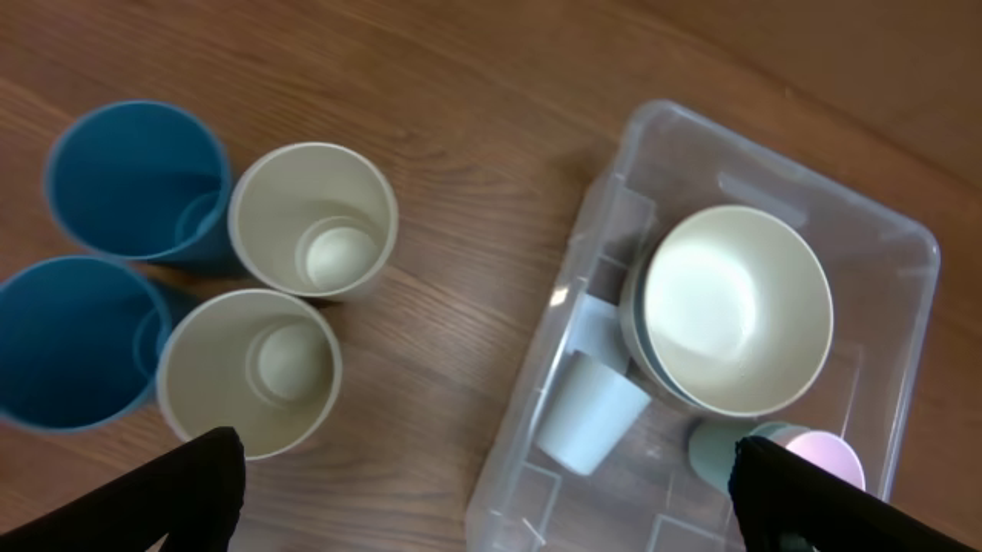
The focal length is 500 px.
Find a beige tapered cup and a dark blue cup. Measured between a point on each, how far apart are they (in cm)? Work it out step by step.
Beige tapered cup: pixel (312, 207), depth ≈ 38.9 cm
Dark blue cup: pixel (89, 316), depth ≈ 32.4 cm
Offset in the image plane ≈ 14.8 cm
Depth offset = 38.9 - 32.4 = 6.5 cm
Total distance = sqrt(offset in the image plane^2 + depth offset^2) = sqrt(14.8^2 + 6.5^2) = 16.2 cm
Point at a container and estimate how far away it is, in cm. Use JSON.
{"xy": [639, 508], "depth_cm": 46.2}
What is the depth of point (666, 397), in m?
0.480
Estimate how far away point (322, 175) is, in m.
0.331
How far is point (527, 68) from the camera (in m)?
0.505
